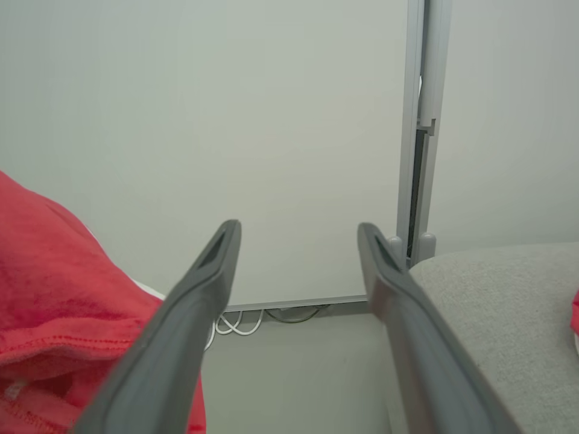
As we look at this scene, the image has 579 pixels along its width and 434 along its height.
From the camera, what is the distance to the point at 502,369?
238 mm

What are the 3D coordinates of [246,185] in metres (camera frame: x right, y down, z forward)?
(-0.090, -0.065, 0.623)

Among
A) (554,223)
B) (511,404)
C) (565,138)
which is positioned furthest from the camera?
(554,223)

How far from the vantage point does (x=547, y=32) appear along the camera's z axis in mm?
495

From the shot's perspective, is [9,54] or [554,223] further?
[554,223]

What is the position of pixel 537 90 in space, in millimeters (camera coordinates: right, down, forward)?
(486, -248, 537)

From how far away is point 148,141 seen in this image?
1.931ft

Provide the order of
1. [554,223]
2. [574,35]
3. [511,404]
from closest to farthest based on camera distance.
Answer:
[511,404], [574,35], [554,223]

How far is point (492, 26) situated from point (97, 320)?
69.9cm

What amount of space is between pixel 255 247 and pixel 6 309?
1.805 ft

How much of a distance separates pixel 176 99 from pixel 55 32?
231mm

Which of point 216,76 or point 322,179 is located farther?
point 322,179

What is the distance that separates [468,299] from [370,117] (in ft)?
1.25

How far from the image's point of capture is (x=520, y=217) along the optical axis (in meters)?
0.65

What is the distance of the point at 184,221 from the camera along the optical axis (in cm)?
65.7

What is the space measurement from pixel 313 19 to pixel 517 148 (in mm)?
486

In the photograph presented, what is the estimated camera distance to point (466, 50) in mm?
514

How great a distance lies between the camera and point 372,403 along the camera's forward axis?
0.57m

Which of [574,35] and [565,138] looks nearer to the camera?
[574,35]

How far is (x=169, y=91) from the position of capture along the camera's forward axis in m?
0.55

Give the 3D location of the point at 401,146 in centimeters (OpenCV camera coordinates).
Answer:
(22.7, -14.3, 58.9)

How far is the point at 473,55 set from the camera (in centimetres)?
51.7

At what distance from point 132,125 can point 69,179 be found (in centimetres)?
18.9
